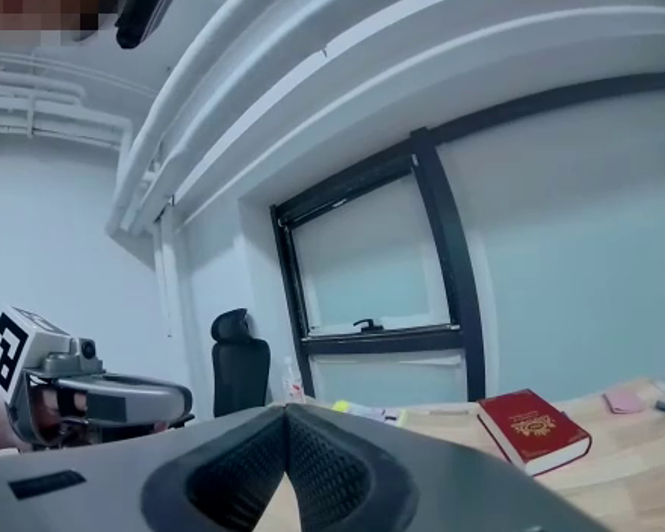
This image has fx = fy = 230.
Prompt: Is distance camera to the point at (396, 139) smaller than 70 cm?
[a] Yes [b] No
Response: b

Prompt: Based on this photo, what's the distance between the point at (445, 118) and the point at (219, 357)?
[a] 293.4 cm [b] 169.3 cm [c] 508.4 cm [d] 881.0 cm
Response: b

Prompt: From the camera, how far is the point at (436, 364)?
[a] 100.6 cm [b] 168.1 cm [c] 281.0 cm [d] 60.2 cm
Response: a

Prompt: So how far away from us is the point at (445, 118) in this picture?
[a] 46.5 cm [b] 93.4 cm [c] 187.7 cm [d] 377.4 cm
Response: b

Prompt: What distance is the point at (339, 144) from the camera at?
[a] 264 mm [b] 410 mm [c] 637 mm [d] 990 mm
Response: d

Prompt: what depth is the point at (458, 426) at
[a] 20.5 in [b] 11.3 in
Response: a

